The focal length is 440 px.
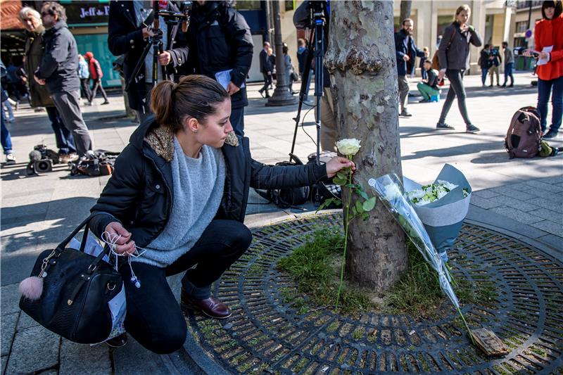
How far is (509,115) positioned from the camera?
8.91m

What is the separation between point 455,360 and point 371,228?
80 cm

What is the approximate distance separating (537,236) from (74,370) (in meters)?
3.13

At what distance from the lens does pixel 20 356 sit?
224cm

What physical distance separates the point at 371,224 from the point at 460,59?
569 centimetres

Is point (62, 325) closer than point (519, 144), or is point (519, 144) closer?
point (62, 325)

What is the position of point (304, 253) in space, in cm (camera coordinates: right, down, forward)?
(15, 45, 295)

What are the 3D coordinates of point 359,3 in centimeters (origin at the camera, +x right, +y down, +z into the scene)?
(41, -96, 228)

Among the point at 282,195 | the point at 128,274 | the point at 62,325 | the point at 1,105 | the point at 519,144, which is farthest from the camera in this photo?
the point at 1,105

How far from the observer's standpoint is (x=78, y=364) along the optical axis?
7.10 feet

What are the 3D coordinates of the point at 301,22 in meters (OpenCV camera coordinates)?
(0.21, -1.74, 4.61)

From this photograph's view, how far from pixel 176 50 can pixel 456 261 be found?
3144mm

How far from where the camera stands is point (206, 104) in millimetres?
2182

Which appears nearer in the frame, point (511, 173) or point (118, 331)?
point (118, 331)

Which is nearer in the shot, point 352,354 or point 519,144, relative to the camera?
point 352,354

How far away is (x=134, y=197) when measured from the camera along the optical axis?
2.18m

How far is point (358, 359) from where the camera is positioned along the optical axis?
2.04 m

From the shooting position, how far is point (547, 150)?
210 inches

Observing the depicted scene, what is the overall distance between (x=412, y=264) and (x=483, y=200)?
1846 mm

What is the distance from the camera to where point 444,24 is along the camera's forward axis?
88.5 ft

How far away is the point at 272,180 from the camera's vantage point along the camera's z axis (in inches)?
98.3

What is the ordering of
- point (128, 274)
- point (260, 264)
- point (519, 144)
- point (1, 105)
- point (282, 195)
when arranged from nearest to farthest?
point (128, 274)
point (260, 264)
point (282, 195)
point (519, 144)
point (1, 105)

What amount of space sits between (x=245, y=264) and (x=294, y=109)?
373 inches
